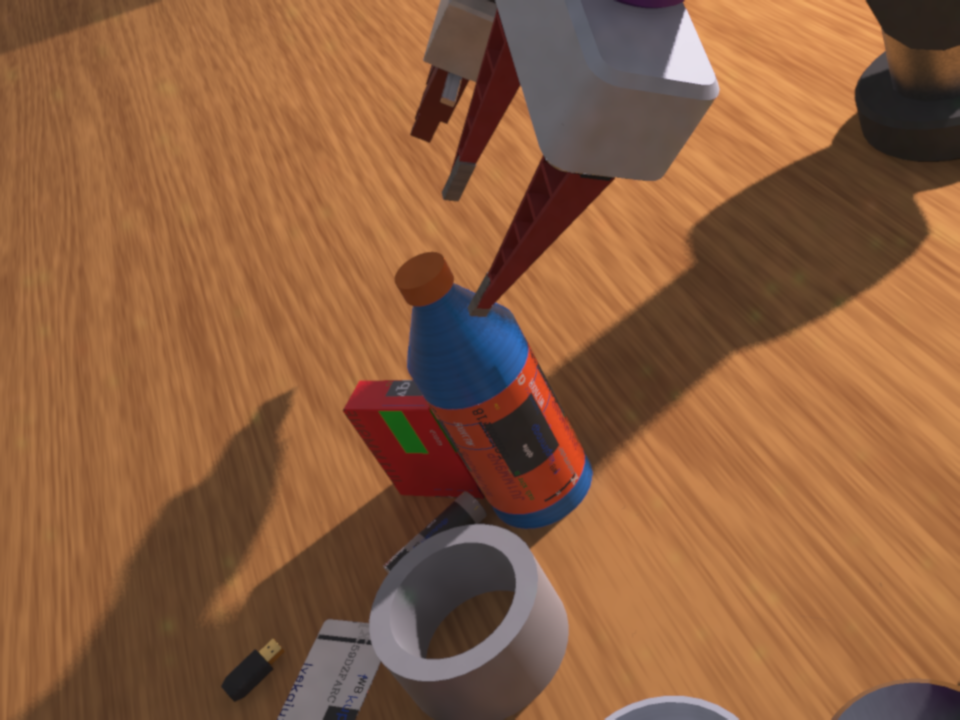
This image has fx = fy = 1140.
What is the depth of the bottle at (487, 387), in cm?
65.4
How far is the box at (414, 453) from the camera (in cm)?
77.4
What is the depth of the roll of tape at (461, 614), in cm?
65.6
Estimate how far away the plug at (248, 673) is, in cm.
67.4
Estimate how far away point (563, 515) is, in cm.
70.0
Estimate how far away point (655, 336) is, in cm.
78.7
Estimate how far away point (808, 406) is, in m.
0.686
